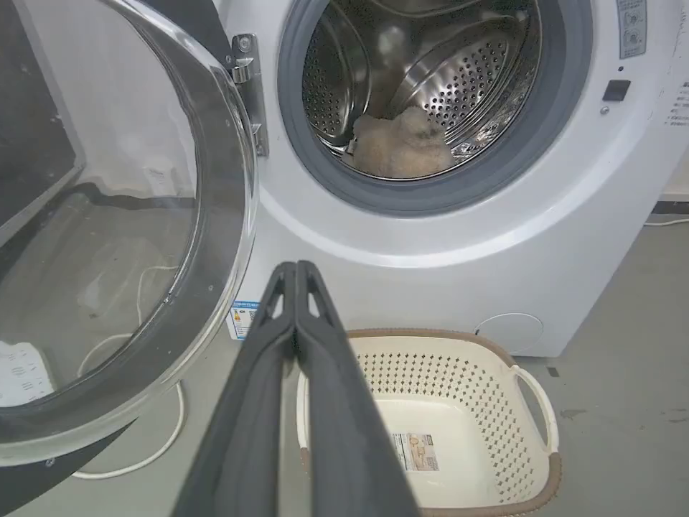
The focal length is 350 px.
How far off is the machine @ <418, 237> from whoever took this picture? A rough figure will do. 0.53 meters.
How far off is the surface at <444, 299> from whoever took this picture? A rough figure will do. 0.59 meters.
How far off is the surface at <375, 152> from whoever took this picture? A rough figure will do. 0.68 meters.
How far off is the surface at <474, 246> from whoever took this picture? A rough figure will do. 0.54 meters.
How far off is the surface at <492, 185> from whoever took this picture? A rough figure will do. 0.48 meters.
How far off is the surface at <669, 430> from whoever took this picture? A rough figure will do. 0.61 meters.
